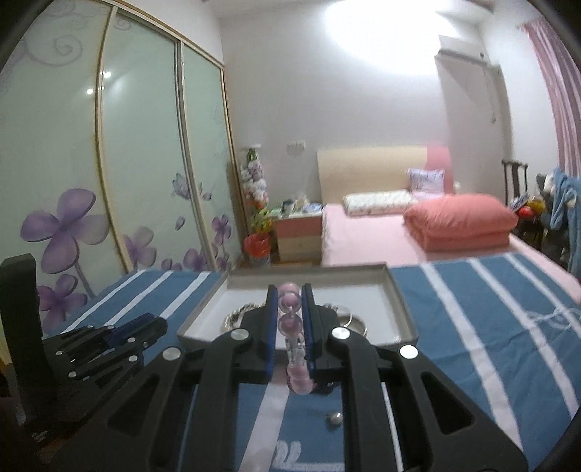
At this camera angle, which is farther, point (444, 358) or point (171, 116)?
point (171, 116)

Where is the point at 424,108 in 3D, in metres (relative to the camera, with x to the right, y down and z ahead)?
(1.436, -1.366, 1.761)

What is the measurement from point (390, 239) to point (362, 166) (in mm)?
1046

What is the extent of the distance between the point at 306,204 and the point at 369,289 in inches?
73.38

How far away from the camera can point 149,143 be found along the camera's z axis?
1.085m

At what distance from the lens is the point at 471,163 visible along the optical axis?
71.74 inches

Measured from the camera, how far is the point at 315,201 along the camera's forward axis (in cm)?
229.9

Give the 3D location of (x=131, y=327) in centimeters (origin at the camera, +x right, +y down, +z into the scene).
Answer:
(-13.5, 7.7, 14.4)

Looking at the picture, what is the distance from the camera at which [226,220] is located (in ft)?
6.736

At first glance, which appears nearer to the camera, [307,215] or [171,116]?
[171,116]

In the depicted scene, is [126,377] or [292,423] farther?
[292,423]

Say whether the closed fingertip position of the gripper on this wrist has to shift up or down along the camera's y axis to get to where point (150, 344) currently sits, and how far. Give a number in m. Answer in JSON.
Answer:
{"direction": "down", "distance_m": 0.051}

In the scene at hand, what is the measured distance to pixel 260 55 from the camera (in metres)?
1.849

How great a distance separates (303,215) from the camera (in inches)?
80.21

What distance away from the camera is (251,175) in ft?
6.946

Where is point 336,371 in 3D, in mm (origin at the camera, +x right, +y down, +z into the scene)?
(15, 44, 62)

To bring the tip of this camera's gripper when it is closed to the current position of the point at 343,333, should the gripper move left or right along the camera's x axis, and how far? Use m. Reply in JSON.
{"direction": "right", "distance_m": 0.018}

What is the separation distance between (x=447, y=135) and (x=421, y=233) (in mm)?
1551

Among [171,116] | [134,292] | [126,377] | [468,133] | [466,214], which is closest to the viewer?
[126,377]

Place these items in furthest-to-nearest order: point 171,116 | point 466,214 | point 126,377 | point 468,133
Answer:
point 468,133, point 171,116, point 466,214, point 126,377

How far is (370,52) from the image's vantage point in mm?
1654

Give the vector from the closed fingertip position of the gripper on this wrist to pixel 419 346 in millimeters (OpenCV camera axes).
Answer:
(168, 108, 101)

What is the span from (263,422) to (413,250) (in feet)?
3.934

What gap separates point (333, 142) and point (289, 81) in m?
0.824

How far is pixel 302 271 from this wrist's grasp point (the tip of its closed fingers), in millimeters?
301

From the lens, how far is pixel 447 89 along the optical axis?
63.32 inches

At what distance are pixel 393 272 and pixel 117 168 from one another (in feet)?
4.091
